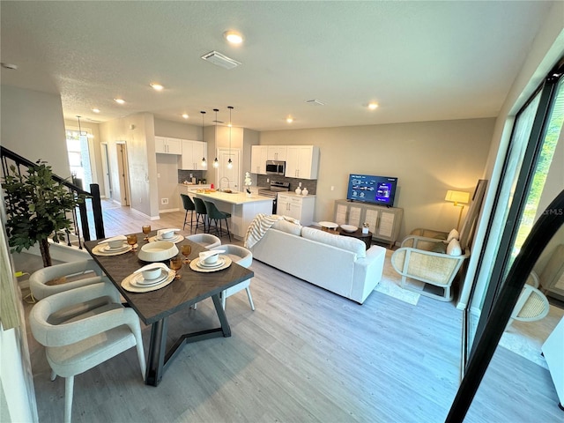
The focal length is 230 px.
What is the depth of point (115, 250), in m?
2.113
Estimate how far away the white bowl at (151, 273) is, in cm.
161.5
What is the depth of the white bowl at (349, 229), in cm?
443.4
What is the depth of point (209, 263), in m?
1.921
